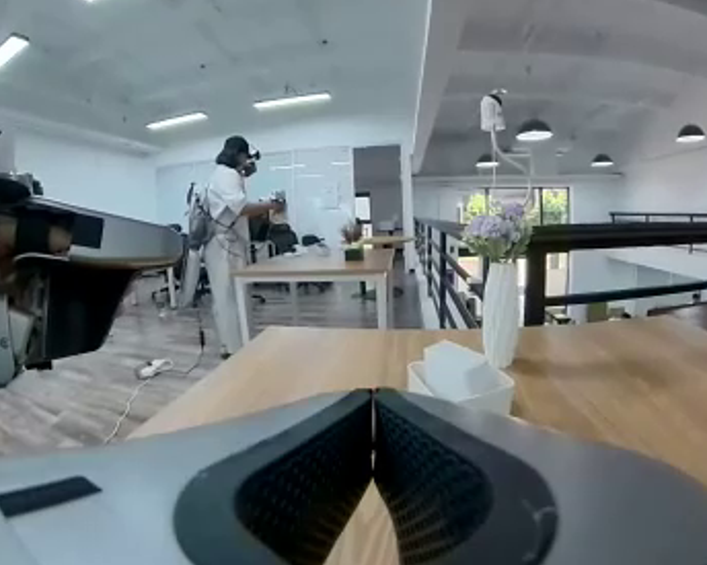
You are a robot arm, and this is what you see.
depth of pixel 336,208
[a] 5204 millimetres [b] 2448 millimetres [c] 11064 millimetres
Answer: [a]
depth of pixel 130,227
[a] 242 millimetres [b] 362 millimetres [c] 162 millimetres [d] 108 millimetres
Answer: [c]
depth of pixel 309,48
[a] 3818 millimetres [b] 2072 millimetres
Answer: [a]
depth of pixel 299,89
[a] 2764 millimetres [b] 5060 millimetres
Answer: [b]
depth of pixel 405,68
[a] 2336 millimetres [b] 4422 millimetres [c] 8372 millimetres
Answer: [b]
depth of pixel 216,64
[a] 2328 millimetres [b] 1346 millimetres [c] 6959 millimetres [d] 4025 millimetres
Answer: [d]
